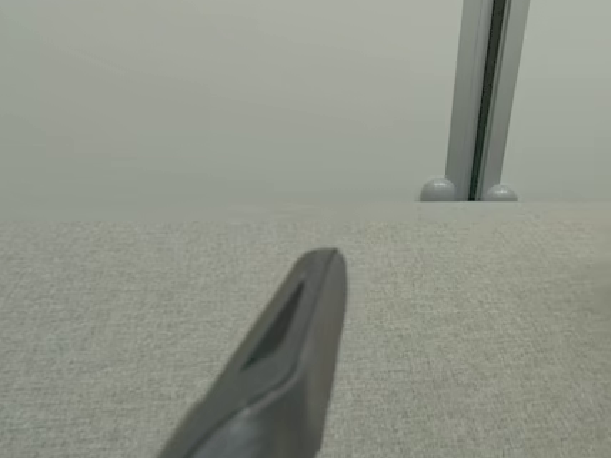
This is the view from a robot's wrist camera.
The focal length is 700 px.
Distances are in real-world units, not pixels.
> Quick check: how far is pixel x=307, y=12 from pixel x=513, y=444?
51.8 cm.
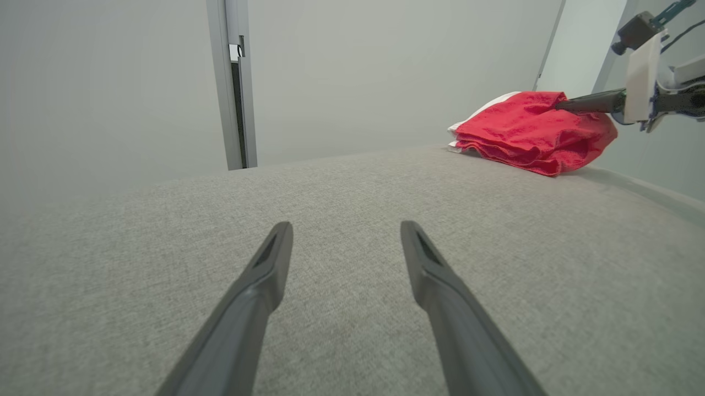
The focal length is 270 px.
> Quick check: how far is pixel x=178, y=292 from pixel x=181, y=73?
48.6 cm.
